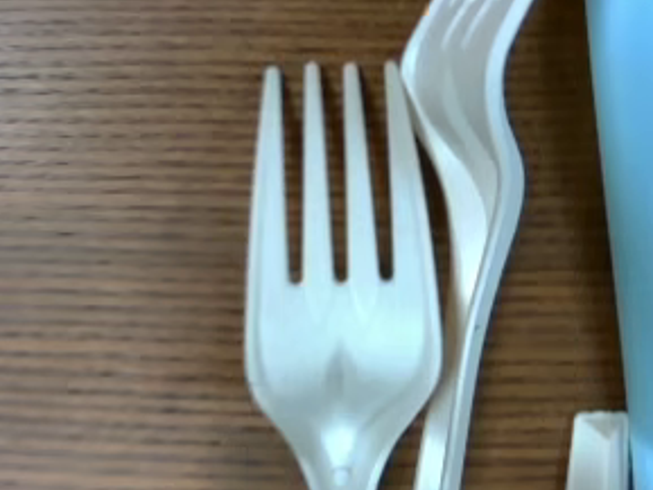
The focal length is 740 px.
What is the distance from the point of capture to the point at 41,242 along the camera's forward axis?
0.116m

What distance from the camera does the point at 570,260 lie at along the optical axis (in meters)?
0.118

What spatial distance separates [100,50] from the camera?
0.112 m

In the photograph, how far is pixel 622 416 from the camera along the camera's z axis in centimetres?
12.0

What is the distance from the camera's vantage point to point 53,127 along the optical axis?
114mm

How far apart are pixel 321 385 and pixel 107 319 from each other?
0.124 ft

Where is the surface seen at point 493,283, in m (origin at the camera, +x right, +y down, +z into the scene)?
(0.026, 0.006, 0.116)

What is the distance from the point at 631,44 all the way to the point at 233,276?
6.8 cm

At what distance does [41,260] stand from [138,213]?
1.8 cm

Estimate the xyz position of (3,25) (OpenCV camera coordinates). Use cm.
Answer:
(-5.0, -3.4, 11.1)

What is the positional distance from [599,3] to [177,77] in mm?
62

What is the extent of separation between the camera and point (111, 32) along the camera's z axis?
11.2 centimetres

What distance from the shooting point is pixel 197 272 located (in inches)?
4.62

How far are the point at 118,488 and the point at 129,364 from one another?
0.023m

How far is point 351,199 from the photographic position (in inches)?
4.27

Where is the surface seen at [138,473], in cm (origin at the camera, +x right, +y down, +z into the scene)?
(-3.2, 3.9, 12.2)

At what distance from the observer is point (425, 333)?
0.351ft
